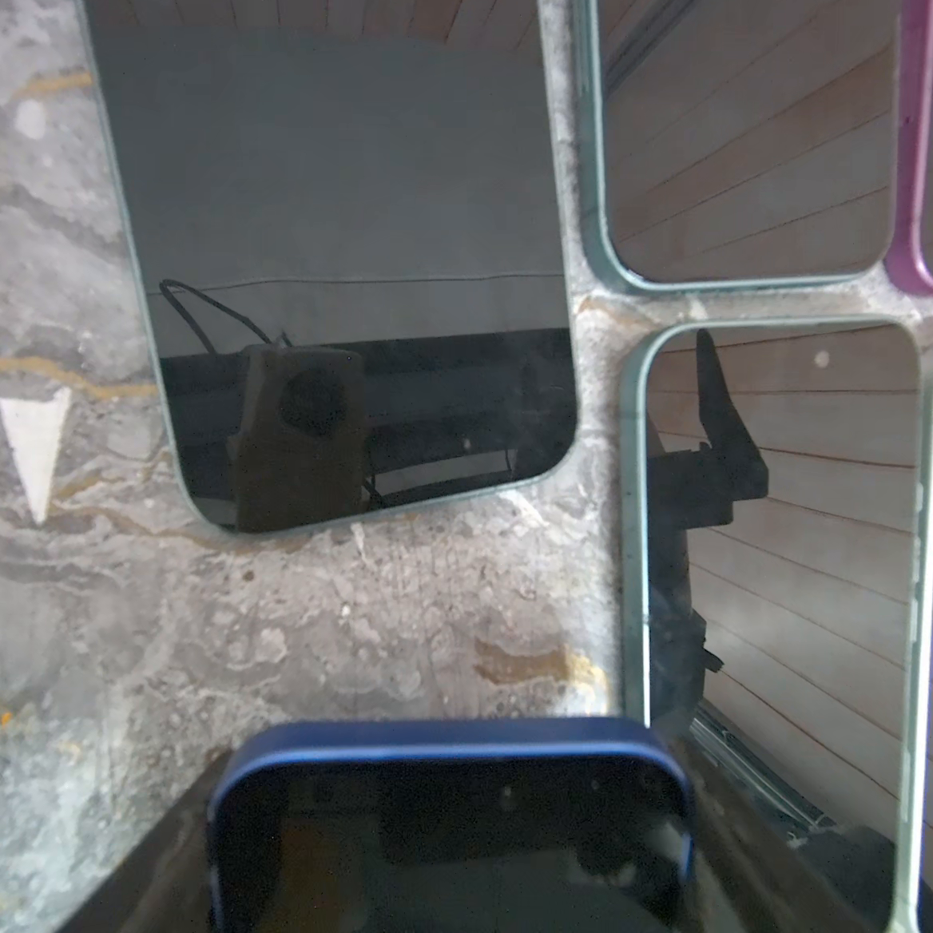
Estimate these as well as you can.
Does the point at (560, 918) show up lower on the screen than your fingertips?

Yes

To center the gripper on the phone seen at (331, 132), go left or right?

Left

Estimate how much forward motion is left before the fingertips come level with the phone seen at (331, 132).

Roughly 3.6 cm

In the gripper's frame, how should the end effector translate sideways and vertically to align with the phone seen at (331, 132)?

Left: 1.9 cm / up: 9.4 cm

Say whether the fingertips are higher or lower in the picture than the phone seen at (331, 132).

Lower

